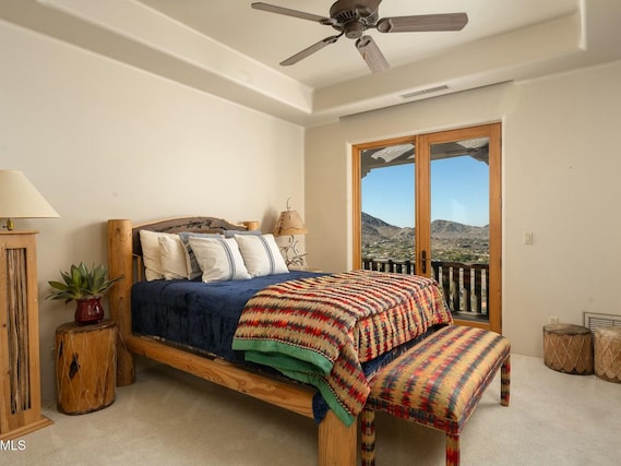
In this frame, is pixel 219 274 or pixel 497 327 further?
pixel 497 327

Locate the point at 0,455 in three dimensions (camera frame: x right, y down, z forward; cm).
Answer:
(-160, 115, 194)

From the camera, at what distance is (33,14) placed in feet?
7.85

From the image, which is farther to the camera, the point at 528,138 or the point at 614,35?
the point at 528,138

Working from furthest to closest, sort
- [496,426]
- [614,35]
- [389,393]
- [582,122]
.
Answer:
[582,122] > [614,35] > [496,426] > [389,393]

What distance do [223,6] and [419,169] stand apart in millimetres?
2583

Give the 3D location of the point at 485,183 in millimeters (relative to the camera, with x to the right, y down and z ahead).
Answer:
(1760, -495, 3966)

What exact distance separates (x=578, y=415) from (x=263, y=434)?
6.25ft

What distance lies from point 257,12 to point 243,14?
11 cm

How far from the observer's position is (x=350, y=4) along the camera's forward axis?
219cm

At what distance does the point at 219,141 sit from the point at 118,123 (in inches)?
42.7

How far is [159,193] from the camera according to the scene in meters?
3.40

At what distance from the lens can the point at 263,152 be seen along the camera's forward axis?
4.52 m

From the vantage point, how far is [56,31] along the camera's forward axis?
2597 millimetres

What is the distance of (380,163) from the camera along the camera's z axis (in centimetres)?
469

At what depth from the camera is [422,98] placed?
13.5 feet

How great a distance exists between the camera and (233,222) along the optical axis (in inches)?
163

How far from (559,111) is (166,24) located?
3370 millimetres

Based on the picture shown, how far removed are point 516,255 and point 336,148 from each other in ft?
7.71

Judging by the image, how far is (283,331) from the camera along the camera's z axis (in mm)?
1900

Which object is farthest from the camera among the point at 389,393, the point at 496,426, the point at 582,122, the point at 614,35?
the point at 582,122

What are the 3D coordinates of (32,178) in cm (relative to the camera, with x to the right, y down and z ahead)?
(-191, -37, 258)

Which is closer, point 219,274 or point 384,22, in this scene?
point 384,22
